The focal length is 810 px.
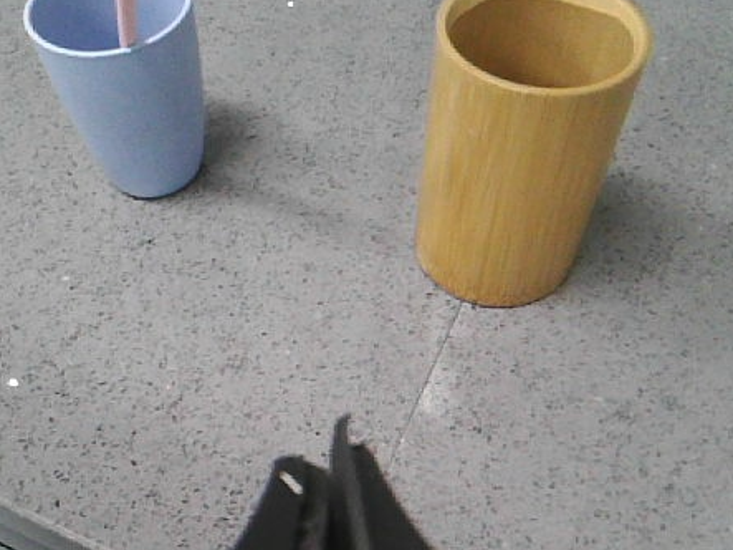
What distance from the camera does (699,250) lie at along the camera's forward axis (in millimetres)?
427

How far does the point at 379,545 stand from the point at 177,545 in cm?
26.6

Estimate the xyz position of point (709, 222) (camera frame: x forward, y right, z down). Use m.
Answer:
(0.440, 0.177, -0.027)

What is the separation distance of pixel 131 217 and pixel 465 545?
244 mm

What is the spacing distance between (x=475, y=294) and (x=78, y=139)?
0.254 metres

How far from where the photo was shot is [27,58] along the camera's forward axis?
0.526 m

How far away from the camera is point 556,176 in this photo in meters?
0.334

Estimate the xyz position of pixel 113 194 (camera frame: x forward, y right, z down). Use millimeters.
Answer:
(449, -142, -45)

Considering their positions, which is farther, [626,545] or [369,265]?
[369,265]

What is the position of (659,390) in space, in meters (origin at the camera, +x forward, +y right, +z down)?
(0.376, 0.130, 0.052)

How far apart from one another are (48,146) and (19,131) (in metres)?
0.025

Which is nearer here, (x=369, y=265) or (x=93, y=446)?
(x=93, y=446)

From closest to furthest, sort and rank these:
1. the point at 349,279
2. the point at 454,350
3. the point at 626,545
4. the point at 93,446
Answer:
the point at 626,545 → the point at 93,446 → the point at 454,350 → the point at 349,279

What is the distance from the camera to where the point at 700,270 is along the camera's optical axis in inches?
16.51

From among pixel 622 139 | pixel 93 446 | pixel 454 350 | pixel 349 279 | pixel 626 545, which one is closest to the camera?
pixel 626 545

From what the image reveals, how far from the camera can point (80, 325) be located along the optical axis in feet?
1.292

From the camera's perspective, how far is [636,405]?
1.216 feet

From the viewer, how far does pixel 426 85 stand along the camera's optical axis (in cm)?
50.9

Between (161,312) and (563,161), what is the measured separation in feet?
0.665

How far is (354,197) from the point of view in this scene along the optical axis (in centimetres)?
44.9

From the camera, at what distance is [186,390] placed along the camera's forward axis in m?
0.372

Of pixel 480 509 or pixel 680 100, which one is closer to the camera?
pixel 480 509

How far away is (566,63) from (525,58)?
0.061 feet
